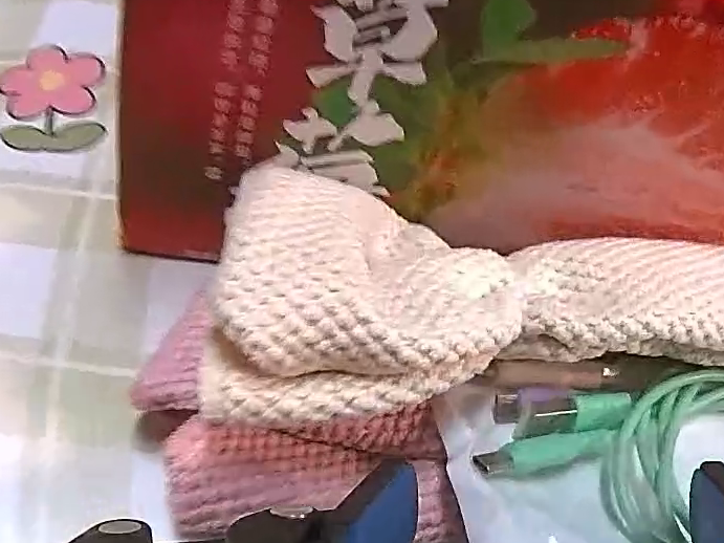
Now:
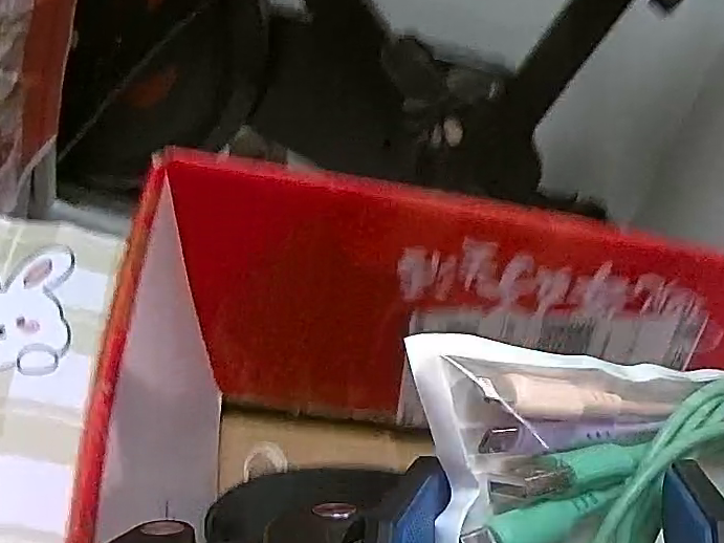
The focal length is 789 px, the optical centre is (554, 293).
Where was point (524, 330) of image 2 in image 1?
out of view
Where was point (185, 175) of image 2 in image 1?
out of view
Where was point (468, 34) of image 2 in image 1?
out of view
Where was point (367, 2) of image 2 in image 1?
out of view
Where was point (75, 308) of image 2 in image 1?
out of view
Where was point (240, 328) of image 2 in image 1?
out of view
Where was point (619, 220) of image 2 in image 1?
out of view
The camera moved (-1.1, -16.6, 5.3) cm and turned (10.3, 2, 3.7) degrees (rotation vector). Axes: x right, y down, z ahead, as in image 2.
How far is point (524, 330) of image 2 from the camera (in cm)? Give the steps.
In image 1: out of view, so can't triangulate
Depth: about 32.1 cm
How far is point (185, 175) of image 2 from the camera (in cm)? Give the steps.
In image 1: out of view, so can't triangulate
Depth: about 23.9 cm
